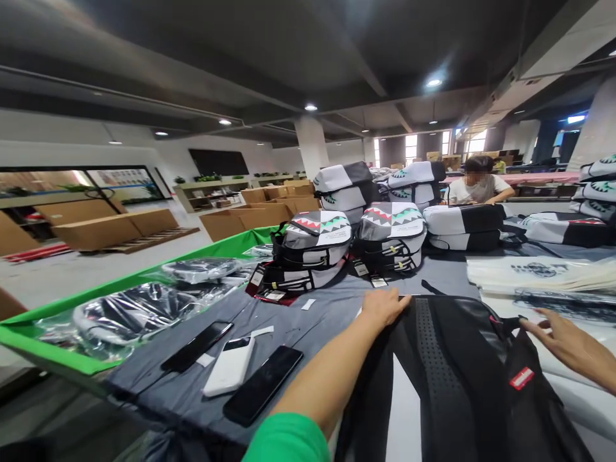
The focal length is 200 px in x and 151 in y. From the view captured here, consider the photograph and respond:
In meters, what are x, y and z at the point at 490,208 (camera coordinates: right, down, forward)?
(0.771, -0.128, 0.695)

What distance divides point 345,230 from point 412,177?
1.934 ft

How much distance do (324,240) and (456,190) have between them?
1.55 metres

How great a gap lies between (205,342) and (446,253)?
41.06 inches

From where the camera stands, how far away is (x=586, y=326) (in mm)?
341

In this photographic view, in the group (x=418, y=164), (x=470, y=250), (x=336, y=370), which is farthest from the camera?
(x=418, y=164)

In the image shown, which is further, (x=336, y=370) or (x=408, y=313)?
(x=408, y=313)

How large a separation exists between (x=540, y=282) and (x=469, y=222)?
384mm

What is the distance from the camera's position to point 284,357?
537 millimetres

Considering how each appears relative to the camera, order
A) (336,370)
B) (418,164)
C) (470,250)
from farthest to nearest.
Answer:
(418,164), (470,250), (336,370)

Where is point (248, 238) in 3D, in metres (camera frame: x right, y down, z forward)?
(-0.709, 0.123, 2.889)

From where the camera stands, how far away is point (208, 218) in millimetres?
2975

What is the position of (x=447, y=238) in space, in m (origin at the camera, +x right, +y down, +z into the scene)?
(0.679, 0.046, 0.852)

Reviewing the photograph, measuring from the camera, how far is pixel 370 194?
47.10 inches

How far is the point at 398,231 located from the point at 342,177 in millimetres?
496

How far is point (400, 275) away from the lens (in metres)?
0.78

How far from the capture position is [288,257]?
0.84m

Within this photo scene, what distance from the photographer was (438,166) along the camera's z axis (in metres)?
1.18

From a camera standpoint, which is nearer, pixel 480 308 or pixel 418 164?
pixel 480 308

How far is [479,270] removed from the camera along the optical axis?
2.236 ft

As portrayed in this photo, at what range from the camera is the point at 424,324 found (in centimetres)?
39.0

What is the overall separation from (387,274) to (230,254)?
1929mm
